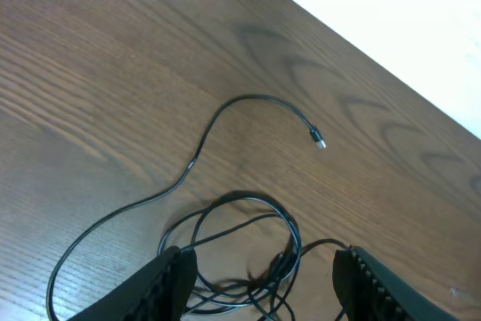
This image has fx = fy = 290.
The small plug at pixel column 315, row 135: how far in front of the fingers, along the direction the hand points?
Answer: 35.5 cm.
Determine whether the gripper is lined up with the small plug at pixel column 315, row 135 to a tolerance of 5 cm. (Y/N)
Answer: N.
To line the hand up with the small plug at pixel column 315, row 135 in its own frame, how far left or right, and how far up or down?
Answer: 7.8 cm to the right and 9.2 cm down.
